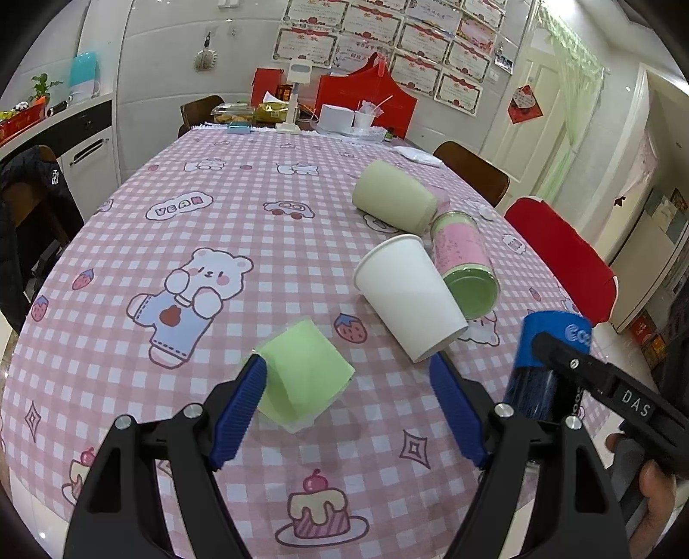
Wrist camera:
Ranking the point at [133, 247] and the point at [427, 407] by distance from the camera, which comes out farther?
=> The point at [133, 247], by depth.
Give a pixel on a pink-and-green jar, and its distance along the optical axis in mm.
=> [465, 262], 226 millimeters
which one closer to camera, the point at [516, 336] or the point at [159, 148]?
=> The point at [516, 336] is in front.
Give the pixel coordinates of a white paper cup.
=> [409, 296]
